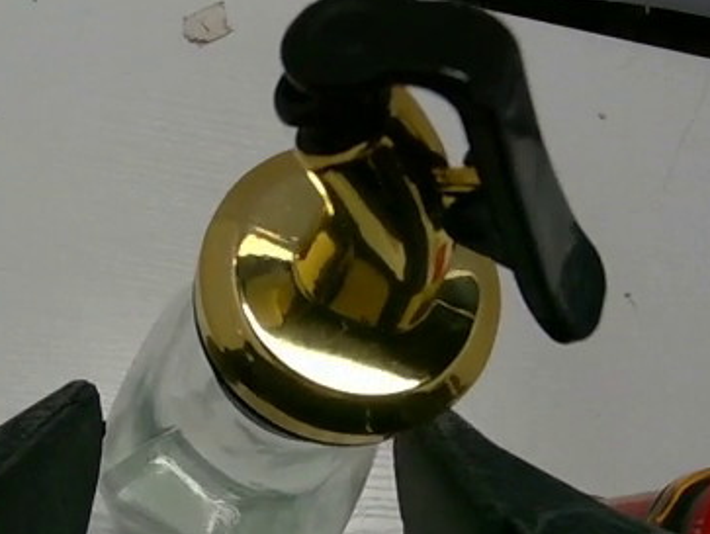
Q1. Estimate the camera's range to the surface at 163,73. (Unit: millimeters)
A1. 395 millimeters.

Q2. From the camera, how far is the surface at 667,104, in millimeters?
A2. 476 millimeters.

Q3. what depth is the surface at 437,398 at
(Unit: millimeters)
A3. 84 millimeters.

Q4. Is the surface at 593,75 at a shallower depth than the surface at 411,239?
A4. No.

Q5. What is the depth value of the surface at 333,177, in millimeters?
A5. 65 millimeters.

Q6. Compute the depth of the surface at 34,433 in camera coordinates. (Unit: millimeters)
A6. 107 millimeters.

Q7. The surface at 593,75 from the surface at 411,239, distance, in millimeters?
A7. 434 millimeters.

